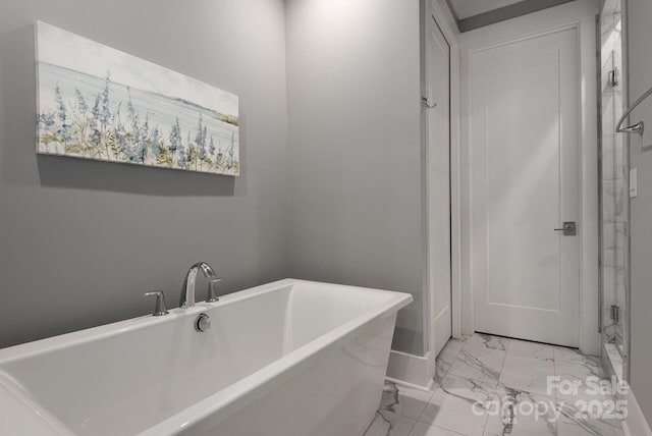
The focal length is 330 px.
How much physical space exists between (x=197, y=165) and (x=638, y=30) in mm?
2081

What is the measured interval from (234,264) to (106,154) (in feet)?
2.98

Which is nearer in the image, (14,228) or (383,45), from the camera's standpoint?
(14,228)

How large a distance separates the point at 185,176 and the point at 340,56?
50.2 inches

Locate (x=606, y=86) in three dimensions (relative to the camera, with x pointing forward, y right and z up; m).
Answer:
(2.17, 1.84, 0.86)

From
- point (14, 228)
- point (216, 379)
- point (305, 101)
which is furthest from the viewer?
point (305, 101)

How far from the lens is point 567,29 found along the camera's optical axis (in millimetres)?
2414

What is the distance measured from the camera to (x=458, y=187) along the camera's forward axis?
9.06 feet

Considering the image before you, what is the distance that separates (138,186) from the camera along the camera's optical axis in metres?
1.55

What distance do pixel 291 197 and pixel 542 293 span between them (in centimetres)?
206

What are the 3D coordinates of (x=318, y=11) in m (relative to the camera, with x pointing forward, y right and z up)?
(2.29, -0.05, 1.43)

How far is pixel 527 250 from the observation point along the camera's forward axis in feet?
8.50

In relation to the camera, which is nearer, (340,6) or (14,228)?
(14,228)

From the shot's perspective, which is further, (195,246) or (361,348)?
(195,246)

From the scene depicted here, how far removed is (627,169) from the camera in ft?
4.85

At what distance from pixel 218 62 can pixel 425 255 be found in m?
1.67

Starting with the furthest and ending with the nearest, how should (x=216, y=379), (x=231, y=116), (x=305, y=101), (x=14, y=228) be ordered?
(x=305, y=101)
(x=231, y=116)
(x=216, y=379)
(x=14, y=228)

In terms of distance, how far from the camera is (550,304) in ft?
8.27

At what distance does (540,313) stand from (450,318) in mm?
660

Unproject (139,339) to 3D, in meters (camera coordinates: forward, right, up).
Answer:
(1.29, -0.73, -0.47)

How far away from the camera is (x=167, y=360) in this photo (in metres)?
1.36

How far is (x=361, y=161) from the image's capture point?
2.13 meters

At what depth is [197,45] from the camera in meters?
1.81
